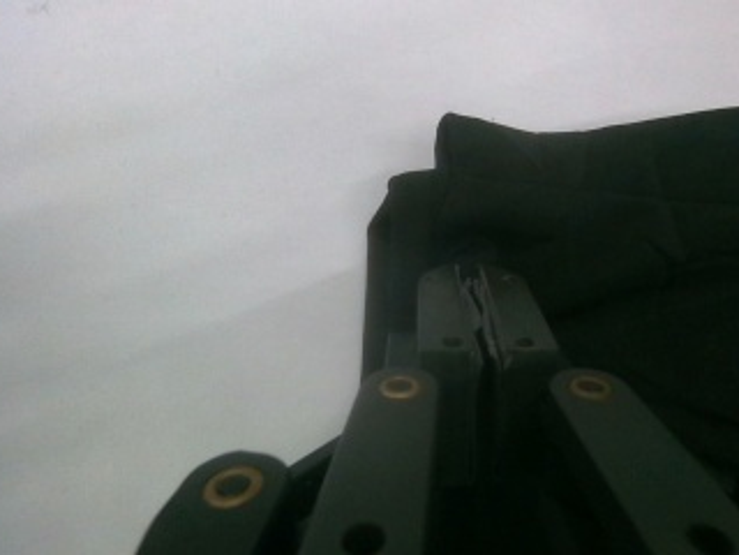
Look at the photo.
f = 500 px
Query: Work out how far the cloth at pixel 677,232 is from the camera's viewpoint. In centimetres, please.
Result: Its depth is about 11.3 cm.
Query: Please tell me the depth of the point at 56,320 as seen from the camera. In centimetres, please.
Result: Looks like 10.6 cm.
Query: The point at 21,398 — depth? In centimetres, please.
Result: It's about 9.9 cm away.
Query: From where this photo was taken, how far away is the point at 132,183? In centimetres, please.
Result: Maybe 11.9 cm.
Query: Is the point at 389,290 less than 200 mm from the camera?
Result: Yes.
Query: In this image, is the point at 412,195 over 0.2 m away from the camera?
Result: No.
